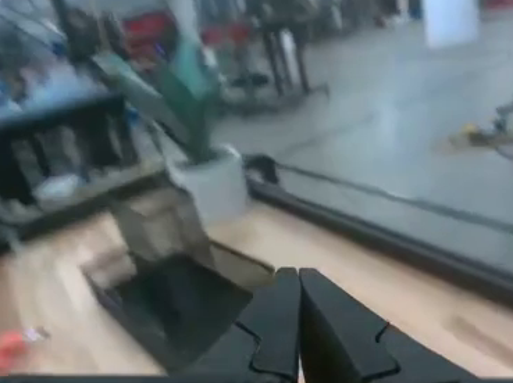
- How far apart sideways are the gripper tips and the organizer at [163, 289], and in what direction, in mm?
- left 94 mm
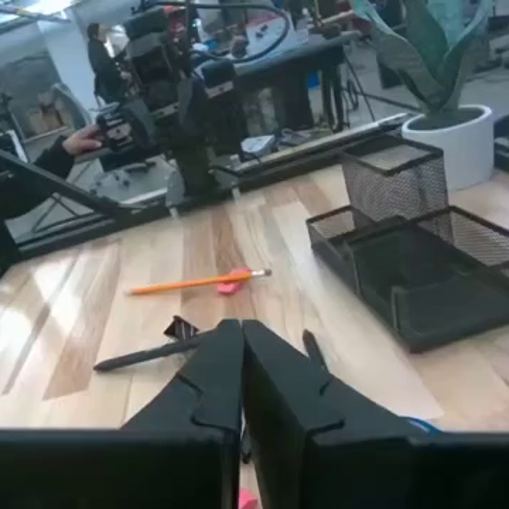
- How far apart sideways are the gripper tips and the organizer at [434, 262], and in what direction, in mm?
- right 204 mm
